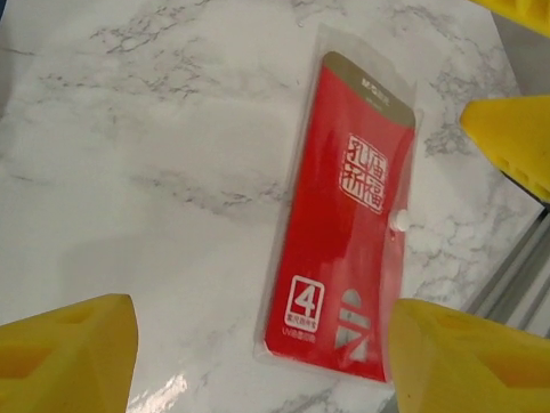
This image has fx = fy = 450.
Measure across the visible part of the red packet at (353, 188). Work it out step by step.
Physical size ≈ 16.2 cm
Endpoints: (324, 368), (372, 77)
Size in pixels = √((372 − 324)² + (368 − 77)²) = 295 px
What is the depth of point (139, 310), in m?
0.16
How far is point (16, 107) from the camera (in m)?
0.15
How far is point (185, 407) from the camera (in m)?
0.17
